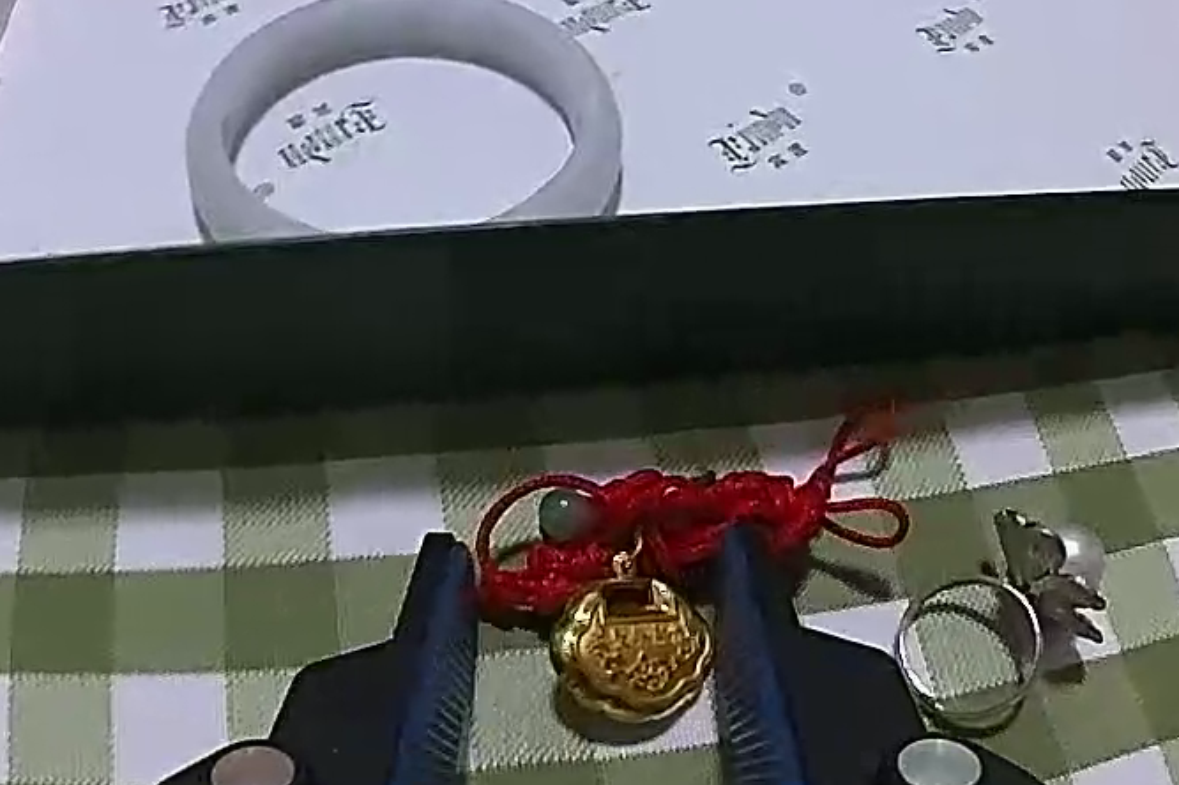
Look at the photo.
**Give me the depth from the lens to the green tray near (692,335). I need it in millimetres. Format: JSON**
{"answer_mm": 140}

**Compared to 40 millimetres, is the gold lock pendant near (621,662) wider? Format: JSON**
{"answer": false}

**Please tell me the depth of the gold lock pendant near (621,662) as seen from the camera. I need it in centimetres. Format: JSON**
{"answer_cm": 12.0}

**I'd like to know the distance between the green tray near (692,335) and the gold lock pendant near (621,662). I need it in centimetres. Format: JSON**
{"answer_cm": 4.3}

